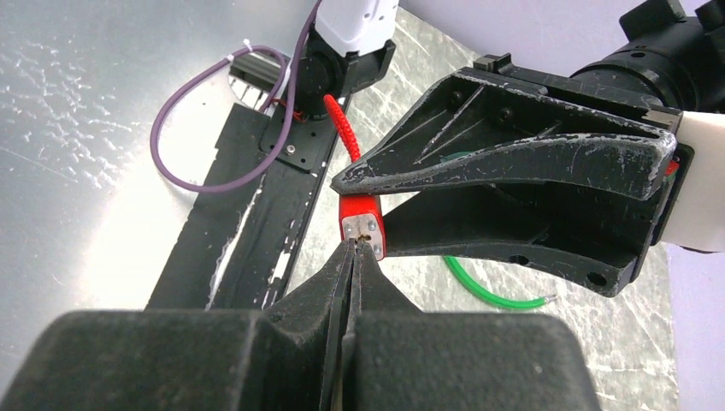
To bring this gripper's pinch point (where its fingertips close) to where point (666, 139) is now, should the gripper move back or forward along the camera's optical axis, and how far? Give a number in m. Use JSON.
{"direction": "back", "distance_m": 0.036}

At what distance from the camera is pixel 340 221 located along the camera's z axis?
0.161 m

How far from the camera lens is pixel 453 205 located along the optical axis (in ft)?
0.635

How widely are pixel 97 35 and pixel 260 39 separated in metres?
0.180

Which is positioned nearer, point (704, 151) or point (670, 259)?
point (704, 151)

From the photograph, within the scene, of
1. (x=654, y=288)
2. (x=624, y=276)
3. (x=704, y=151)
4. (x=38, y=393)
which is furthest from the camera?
(x=654, y=288)

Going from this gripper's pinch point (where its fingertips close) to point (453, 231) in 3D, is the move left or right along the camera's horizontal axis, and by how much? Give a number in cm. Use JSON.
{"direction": "right", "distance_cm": 4.7}

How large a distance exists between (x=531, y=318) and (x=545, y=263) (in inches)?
5.95

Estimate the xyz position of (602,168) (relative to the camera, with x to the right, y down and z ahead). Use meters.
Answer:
(0.080, -0.012, 0.126)

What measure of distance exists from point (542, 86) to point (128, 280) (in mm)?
387

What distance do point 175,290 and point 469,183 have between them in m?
0.334

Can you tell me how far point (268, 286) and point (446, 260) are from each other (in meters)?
0.241

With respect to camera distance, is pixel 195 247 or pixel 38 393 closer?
pixel 38 393

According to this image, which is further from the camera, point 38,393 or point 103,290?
point 103,290

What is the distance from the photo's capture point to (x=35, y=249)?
0.335m

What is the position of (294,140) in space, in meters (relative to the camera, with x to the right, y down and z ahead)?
(-0.093, -0.078, 0.462)

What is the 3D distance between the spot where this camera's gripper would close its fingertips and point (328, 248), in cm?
30.9

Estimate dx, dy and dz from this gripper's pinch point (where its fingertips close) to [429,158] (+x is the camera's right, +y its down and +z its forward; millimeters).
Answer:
(32, -38, 13)

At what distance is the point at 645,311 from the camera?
26.06 inches

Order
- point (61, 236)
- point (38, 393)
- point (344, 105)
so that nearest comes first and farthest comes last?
point (38, 393) < point (61, 236) < point (344, 105)

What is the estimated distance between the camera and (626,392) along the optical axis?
1.929ft

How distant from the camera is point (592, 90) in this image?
0.480 ft

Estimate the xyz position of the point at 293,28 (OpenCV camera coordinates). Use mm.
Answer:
(-105, -244, 516)

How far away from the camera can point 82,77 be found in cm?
39.0

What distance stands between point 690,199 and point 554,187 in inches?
1.86

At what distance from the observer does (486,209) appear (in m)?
0.186

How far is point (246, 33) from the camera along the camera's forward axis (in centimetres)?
48.3
